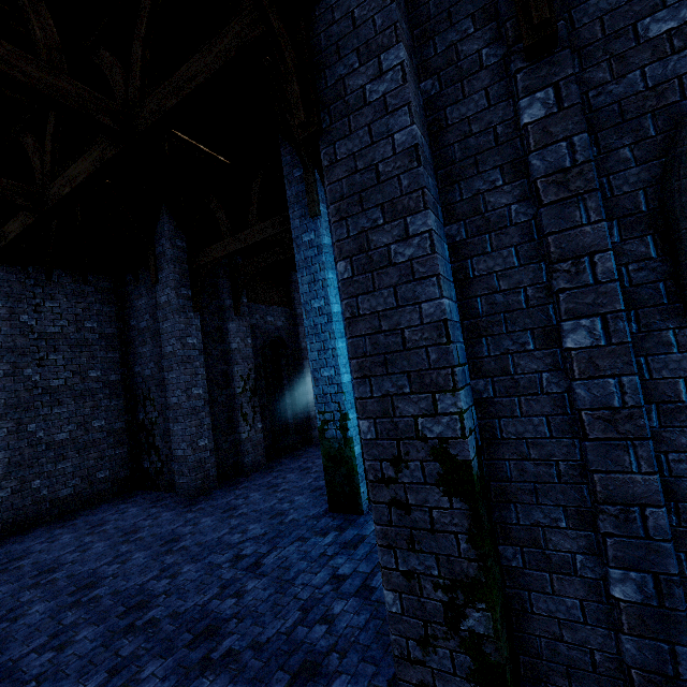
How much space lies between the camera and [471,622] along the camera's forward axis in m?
2.76

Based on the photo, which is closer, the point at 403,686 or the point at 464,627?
the point at 464,627

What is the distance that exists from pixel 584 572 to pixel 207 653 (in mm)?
3976

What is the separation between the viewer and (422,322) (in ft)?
9.70

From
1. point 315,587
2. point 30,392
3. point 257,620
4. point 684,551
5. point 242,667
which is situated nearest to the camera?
point 684,551

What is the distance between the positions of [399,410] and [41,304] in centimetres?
1159

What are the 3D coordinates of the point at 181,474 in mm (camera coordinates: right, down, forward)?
(-4567, 3717, 9711)

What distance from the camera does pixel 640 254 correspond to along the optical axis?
103 inches

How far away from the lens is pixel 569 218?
9.14ft

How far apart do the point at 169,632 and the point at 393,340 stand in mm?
4616

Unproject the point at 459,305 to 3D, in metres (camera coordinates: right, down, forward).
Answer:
(1.11, -0.36, 3.28)

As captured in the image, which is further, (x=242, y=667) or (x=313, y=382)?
(x=313, y=382)

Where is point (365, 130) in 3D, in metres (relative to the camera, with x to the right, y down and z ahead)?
(0.21, -2.00, 3.22)

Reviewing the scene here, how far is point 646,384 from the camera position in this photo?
2.60 metres

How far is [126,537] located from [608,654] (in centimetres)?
848

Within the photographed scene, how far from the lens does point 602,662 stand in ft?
9.00

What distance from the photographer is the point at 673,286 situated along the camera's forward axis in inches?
99.3

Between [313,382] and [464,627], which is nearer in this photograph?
[464,627]

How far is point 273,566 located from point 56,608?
127 inches

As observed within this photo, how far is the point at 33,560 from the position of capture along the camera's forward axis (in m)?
6.92

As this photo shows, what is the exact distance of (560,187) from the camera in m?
2.81

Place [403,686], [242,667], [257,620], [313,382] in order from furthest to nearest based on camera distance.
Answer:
[313,382]
[257,620]
[242,667]
[403,686]

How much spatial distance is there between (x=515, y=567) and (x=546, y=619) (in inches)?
17.4
